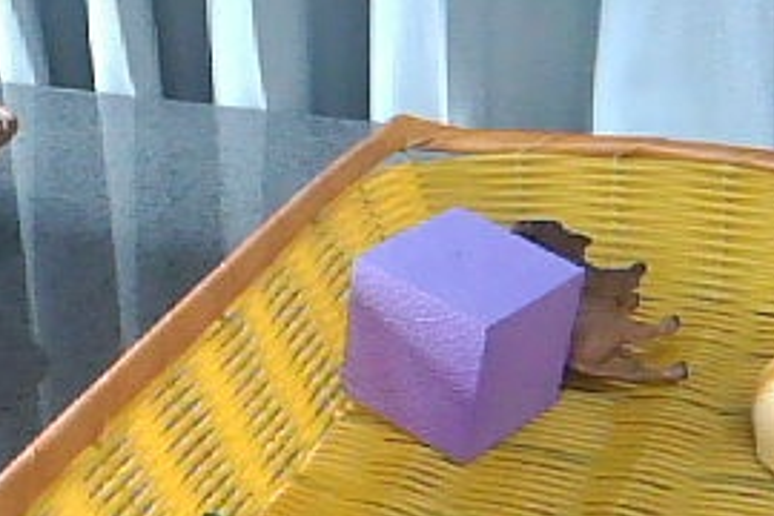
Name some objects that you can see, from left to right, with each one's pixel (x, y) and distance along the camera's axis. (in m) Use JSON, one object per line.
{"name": "purple cube", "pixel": [462, 325], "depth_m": 0.473}
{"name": "brown toy animal", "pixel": [606, 336], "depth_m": 0.541}

